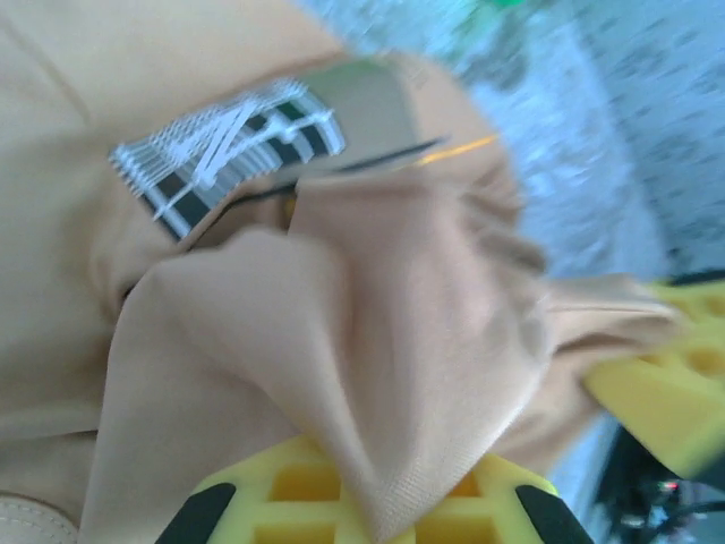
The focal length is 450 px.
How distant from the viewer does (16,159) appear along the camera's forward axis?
0.132 meters

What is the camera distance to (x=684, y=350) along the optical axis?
4.94 inches

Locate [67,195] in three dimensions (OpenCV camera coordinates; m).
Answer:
(-0.095, -0.024, 0.138)

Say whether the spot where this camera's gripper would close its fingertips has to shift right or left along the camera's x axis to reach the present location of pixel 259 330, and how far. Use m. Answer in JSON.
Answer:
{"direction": "left", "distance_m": 0.022}

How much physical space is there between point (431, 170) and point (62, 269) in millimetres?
145

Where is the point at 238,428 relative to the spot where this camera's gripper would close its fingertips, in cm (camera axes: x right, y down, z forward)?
(-3.4, 0.4, 1.8)

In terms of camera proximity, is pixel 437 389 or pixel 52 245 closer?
pixel 437 389

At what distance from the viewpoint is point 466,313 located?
86 mm

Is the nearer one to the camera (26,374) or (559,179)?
(26,374)

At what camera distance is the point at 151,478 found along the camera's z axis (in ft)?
0.365

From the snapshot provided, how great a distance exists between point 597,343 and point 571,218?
30.6 cm

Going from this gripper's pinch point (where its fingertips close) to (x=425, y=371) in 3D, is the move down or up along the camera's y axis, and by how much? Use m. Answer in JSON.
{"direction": "up", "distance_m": 0.018}

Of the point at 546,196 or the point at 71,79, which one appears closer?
the point at 71,79

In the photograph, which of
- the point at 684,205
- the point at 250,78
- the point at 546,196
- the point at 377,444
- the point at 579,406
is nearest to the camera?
the point at 377,444

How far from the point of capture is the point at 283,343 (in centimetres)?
8.2

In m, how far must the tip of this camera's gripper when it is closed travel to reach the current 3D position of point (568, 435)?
0.084

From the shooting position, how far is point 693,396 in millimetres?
116

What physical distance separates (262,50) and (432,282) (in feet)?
0.491

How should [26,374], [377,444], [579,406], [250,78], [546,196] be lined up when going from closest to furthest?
[377,444], [26,374], [579,406], [250,78], [546,196]

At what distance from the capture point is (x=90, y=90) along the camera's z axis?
0.152 metres

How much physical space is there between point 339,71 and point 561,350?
13.7cm

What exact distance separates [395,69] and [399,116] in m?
0.024

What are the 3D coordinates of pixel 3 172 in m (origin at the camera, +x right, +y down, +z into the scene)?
(-0.106, -0.029, 0.128)

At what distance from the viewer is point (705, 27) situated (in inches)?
19.10

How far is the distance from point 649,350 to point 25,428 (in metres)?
0.176

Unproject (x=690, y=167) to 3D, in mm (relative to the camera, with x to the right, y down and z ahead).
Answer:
(405, -133, 552)

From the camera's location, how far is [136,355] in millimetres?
112
